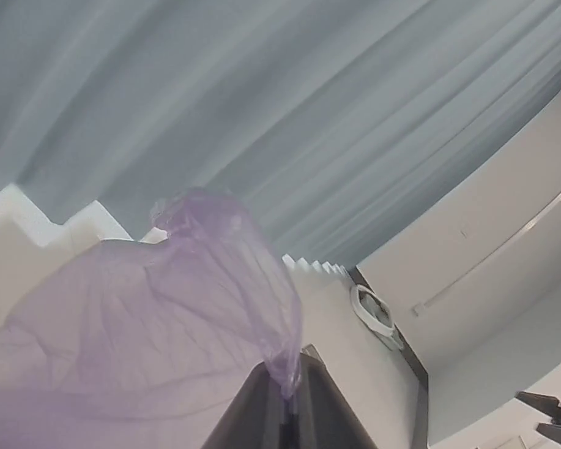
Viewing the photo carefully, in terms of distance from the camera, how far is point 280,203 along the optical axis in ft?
3.341

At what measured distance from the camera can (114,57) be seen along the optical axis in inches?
16.29

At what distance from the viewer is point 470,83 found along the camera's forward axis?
979mm

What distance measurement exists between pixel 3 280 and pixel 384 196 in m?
1.469

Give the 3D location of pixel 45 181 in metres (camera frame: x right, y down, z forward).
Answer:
(-0.438, -0.073, 0.505)

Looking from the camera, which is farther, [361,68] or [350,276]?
[350,276]

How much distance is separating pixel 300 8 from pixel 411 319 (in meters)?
2.313

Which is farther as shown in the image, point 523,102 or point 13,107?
point 523,102

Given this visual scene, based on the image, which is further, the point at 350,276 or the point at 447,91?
the point at 350,276

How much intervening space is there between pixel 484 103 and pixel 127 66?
1436mm

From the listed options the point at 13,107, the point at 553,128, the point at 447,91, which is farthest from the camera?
the point at 553,128

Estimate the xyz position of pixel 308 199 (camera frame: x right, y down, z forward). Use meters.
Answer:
(0.095, -0.083, 1.093)

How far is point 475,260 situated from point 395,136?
5.281ft

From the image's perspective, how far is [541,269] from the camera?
6.224ft

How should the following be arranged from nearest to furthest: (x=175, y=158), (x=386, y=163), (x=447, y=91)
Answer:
1. (x=175, y=158)
2. (x=447, y=91)
3. (x=386, y=163)

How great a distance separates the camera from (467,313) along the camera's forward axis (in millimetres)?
2113

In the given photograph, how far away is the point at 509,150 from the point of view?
2.022m

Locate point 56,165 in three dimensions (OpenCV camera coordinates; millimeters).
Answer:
(-405, -99, 494)

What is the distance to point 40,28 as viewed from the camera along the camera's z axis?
0.284 m

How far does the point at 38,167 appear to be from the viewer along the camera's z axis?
0.491 m

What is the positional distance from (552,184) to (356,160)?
6.386ft

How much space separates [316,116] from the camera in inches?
28.69

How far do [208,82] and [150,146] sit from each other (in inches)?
7.58
